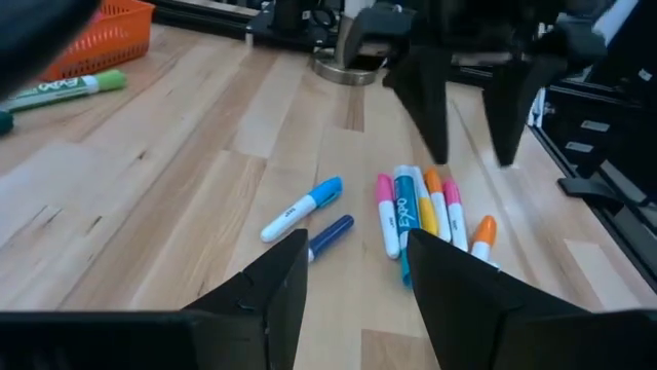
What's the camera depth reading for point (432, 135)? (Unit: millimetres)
230 millimeters
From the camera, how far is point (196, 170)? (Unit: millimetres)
276 millimeters
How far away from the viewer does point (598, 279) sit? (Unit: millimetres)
255 millimeters
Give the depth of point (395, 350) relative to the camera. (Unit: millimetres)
187 millimeters
